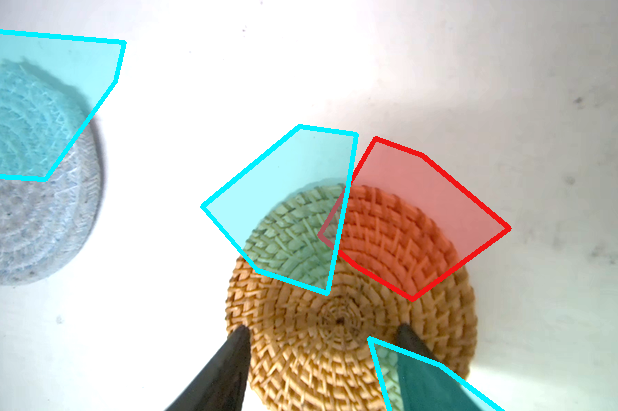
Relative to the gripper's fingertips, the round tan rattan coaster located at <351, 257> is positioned 1.2 cm to the right, 2.5 cm up and 1.6 cm forward.
